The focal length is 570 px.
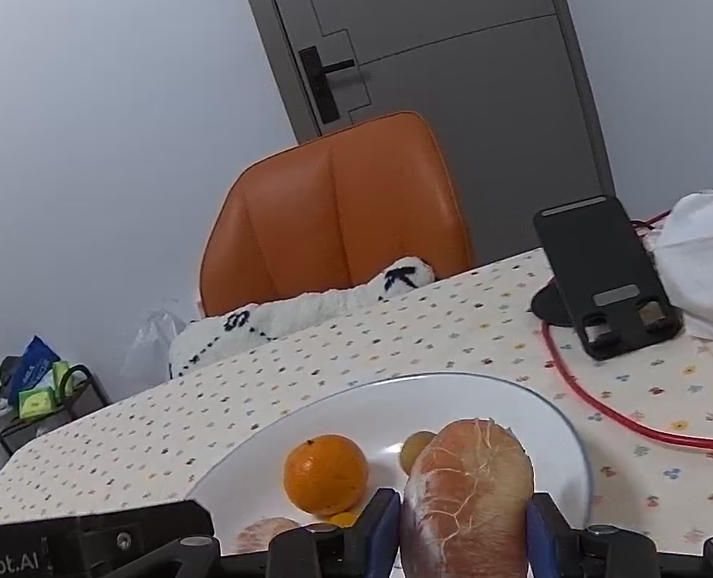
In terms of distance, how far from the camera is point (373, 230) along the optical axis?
832 millimetres

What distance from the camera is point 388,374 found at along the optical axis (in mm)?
404

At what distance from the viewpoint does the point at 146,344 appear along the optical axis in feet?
5.313

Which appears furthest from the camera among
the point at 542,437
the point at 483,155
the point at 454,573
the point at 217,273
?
the point at 483,155

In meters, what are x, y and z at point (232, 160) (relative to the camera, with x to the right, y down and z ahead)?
(-0.384, -0.392, 1.705)

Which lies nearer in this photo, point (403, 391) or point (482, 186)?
point (403, 391)

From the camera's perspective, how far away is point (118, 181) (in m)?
1.721

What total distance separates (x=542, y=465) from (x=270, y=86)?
160.4 cm

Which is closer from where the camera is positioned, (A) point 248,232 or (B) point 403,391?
(B) point 403,391

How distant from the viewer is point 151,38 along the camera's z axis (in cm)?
158.3

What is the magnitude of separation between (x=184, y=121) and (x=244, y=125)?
0.192 metres

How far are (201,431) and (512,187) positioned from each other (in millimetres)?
1459

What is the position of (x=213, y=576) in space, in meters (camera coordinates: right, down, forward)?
(-0.024, 0.044, 0.081)

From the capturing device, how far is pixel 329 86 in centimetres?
162.2

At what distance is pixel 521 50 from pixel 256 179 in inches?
41.18

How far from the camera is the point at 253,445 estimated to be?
0.307 meters

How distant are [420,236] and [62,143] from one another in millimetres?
1472

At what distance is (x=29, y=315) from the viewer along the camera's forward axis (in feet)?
6.090

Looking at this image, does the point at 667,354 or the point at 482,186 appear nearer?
the point at 667,354

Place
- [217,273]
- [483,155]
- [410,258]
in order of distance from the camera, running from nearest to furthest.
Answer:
[410,258]
[217,273]
[483,155]

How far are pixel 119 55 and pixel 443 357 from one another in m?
1.652

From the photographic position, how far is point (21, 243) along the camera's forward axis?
177.7cm

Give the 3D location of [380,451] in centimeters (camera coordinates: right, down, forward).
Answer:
(1.1, 8.5, 29.5)
